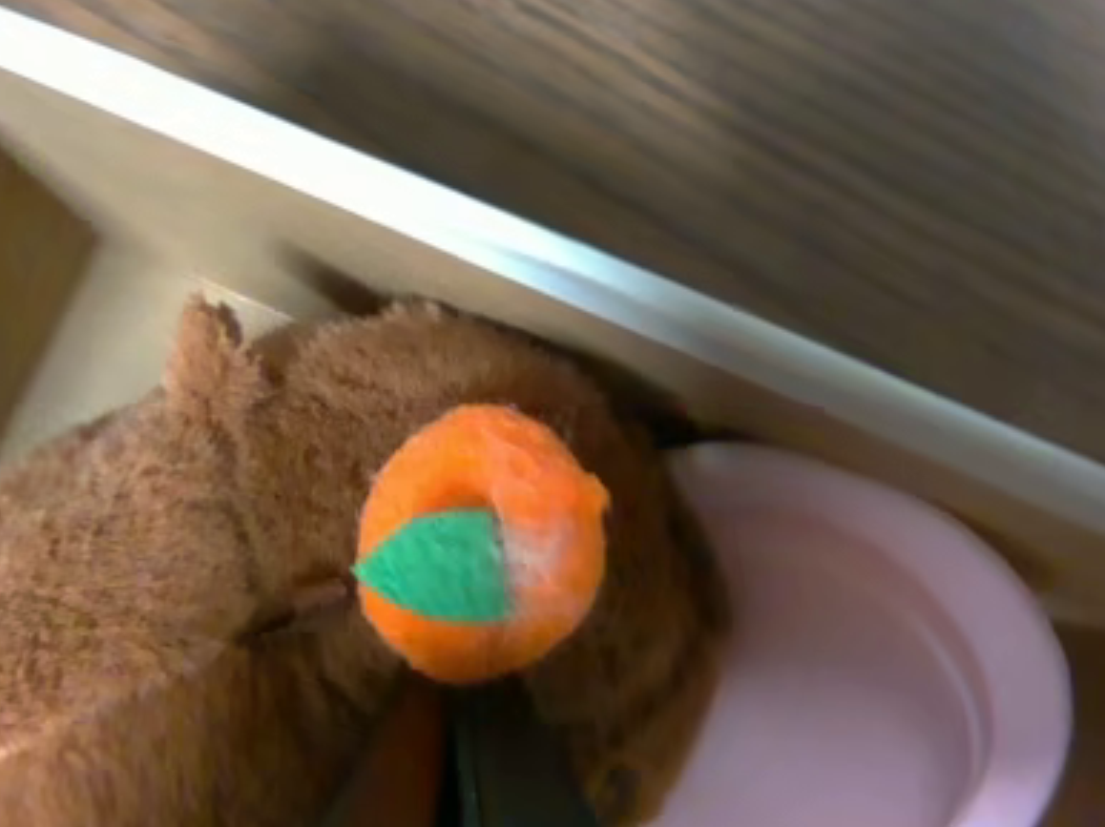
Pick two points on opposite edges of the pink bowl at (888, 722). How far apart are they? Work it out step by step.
Physical span ≈ 3.7 cm
Edge pixels: (724, 666), (1068, 706)
Span in pixels = √((1068 - 724)² + (706 - 666)²) = 346 px
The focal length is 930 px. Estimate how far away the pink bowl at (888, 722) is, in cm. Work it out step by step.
Distance from the camera = focal length × physical span / span in pixels = 930 × 3.7 / 346 = 9.9 cm
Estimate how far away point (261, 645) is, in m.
0.088
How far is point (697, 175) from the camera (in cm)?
19.1
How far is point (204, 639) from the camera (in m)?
0.087
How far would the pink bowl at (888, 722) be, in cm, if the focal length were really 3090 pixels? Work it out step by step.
Distance from the camera = focal length × physical span / span in pixels = 3090 × 3.7 / 346 = 33.0 cm
